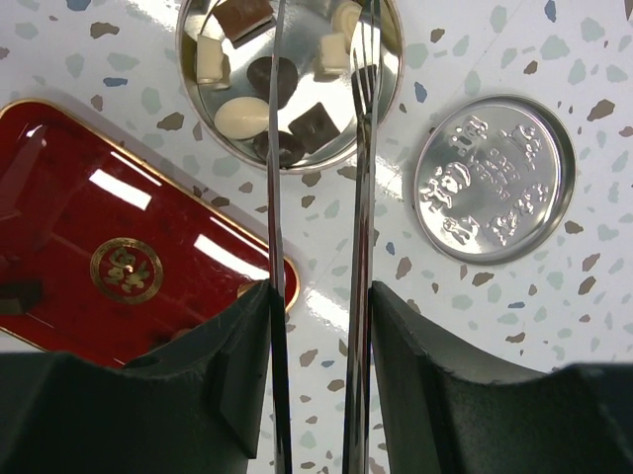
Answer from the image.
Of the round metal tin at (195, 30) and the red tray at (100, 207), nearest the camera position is the round metal tin.
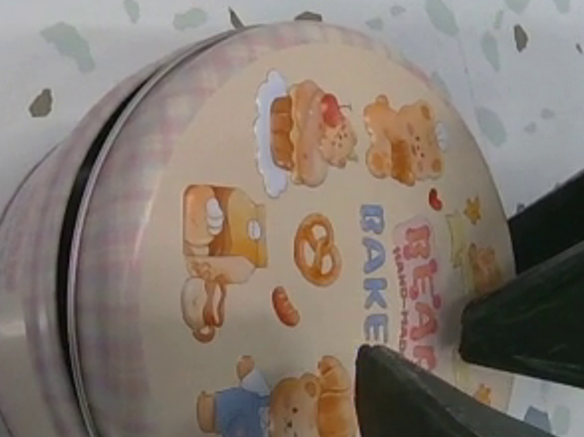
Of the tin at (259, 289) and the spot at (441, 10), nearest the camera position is the tin at (259, 289).
